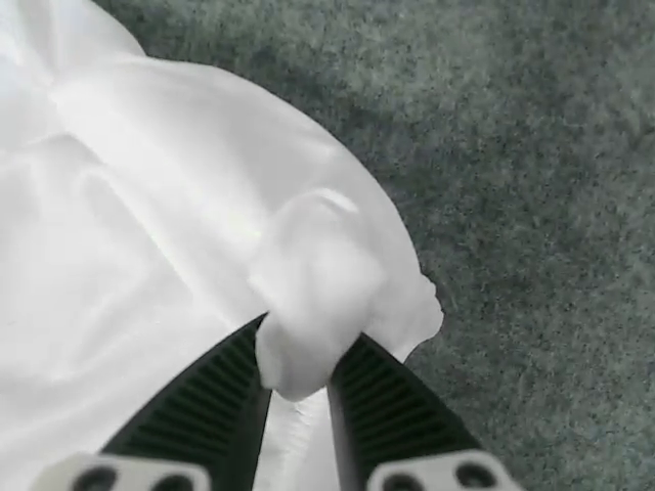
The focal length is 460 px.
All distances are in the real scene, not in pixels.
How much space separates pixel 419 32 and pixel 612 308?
0.430ft

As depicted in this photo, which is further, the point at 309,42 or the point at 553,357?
the point at 553,357

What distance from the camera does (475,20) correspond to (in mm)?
165

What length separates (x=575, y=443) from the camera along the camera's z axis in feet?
0.630

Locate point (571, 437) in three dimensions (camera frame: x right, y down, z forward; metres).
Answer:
(0.097, 0.079, 0.191)

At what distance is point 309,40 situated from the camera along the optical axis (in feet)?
0.523

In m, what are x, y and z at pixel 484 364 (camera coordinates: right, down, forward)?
(0.058, 0.047, 0.182)

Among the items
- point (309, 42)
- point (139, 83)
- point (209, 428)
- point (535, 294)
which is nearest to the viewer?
point (209, 428)

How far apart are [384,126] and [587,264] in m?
0.097

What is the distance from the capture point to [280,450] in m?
0.163

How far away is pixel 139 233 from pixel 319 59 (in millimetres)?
84

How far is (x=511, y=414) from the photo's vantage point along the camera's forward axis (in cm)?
18.7

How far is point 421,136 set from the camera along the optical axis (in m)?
0.168

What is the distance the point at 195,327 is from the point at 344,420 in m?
0.075

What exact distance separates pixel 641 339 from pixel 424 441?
151 millimetres

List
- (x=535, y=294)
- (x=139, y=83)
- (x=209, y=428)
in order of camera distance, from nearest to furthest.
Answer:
(x=209, y=428), (x=139, y=83), (x=535, y=294)

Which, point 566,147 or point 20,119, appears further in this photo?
point 566,147

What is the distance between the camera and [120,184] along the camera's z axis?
14.4 centimetres

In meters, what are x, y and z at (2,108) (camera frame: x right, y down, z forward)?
(-0.101, -0.042, 0.139)

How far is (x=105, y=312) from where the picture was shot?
0.149 metres

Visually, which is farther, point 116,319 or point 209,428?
point 116,319

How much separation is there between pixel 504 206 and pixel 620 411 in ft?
0.335

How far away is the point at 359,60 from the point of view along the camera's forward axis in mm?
162
